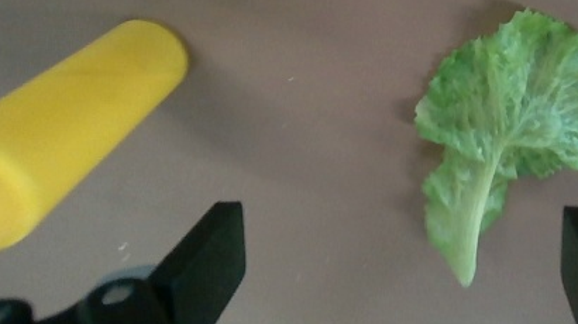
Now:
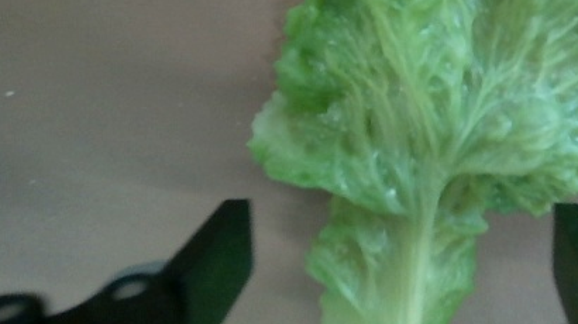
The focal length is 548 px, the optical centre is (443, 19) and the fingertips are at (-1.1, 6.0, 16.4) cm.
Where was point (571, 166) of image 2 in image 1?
[563, 148]
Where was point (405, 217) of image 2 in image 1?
[483, 163]
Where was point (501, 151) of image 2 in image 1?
[533, 136]
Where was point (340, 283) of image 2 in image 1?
[441, 195]
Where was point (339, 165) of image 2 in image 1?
[455, 134]
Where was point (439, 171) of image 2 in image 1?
[503, 142]
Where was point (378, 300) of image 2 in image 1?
[460, 206]
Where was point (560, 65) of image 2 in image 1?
[564, 100]
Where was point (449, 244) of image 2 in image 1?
[495, 184]
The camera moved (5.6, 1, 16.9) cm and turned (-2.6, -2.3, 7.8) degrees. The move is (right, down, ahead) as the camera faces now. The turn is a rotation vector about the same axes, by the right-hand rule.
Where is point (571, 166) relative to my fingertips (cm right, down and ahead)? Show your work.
Match in image 1: (563, 148)
Lens distortion: small
Without the rotation = (563, 148) rotated by (2.6, 2.3, -7.8) degrees = (600, 104)
Parallax in y = 104 - 166 = -62 px
Pixels from centre = 104 - 19 = 85 px
Depth = (focal length * move down - pixels from centre * move ahead) / parallax = (548 * 1 - 85 * 16.9) / (-62) = (548 - 1436.5) / (-62) = -888.5 / (-62) = 14.3 cm
Right of the camera = (x - centre x) * depth / focal length = (571 - 443) * 14.3 / 548 = 3.3 cm
Down from the camera = (y - centre y) * depth / focal length = (166 - 19) * 14.3 / 548 = 3.8 cm
From the fingertips = (right, down, depth) - fingertips = (3.3, 3.8, 14.3) - (-1.1, 6.0, 16.4) = (4.4, -2.2, -2.1) cm
If I closed now, would that point be between the fingertips? no
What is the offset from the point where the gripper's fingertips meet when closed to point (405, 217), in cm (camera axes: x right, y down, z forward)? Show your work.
Match in image 1: (483, 163)
Lens distortion: small
Without the rotation = (483, 163) rotated by (2.6, 2.3, -7.8) degrees = (522, 129)
Parallax in x = 522 - 405 = 117 px
Pixels from centre = 522 - 443 = 79 px
Depth = (focal length * move right - pixels from centre * move ahead) / parallax = (548 * 5.6 - 79 * 16.9) / 117 = (3068.8 - 1335.1) / 117 = 1733.7 / 117 = 14.8 cm
Right of the camera = (x - centre x) * depth / focal length = (405 - 443) * 14.8 / 548 = -1.0 cm
Down from the camera = (y - centre y) * depth / focal length = (217 - 19) * 14.8 / 548 = 5.3 cm
From the fingertips = (right, down, depth) - fingertips = (-1.0, 5.3, 14.8) - (-1.1, 6.0, 16.4) = (0.1, -0.7, -1.6) cm
If I closed now, would that point be between the fingertips? yes
